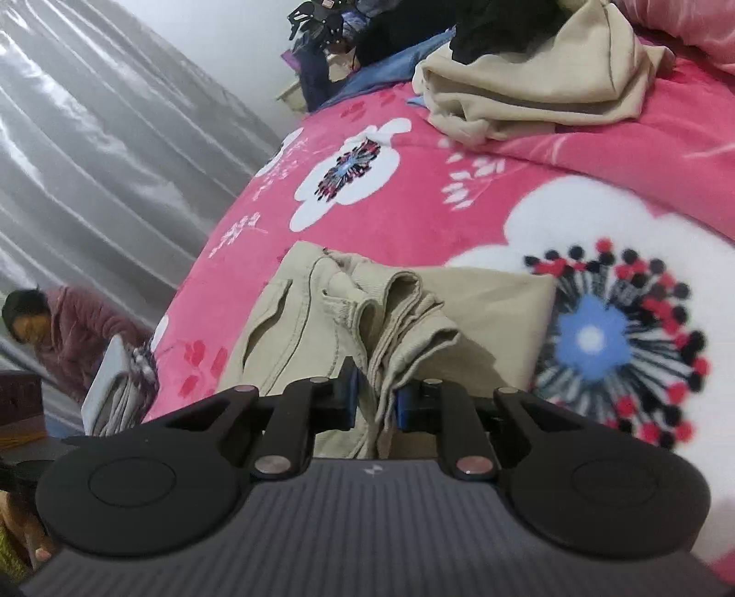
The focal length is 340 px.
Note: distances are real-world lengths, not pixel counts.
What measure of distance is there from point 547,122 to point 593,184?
0.063 metres

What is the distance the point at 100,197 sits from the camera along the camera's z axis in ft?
4.140

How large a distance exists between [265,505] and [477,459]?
0.136 feet

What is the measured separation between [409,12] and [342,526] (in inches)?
39.40

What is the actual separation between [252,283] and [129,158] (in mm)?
1562

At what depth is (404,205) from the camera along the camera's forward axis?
0.311 meters

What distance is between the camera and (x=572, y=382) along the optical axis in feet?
0.449

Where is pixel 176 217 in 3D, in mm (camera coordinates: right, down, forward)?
(-1038, -406, 1559)

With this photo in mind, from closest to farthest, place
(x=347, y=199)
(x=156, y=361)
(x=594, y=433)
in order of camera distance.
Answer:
(x=594, y=433) < (x=347, y=199) < (x=156, y=361)

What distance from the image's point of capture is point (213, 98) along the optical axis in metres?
1.586

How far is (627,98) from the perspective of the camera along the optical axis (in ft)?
0.504

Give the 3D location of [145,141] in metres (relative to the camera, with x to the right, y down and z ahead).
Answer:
(-1.202, -0.810, 1.377)

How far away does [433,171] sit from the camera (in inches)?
12.19

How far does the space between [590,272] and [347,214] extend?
0.904ft

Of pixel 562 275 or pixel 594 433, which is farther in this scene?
pixel 562 275

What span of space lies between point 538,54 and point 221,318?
0.511m

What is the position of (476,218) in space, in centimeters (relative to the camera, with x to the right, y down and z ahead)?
(7.6, -5.6, 24.0)

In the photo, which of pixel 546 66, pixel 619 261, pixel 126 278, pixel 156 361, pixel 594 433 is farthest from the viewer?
pixel 126 278

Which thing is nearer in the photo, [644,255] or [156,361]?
[644,255]

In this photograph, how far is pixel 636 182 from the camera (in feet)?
0.485

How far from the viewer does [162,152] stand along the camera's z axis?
1453 millimetres

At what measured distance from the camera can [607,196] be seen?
0.549ft

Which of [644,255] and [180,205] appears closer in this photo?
[644,255]
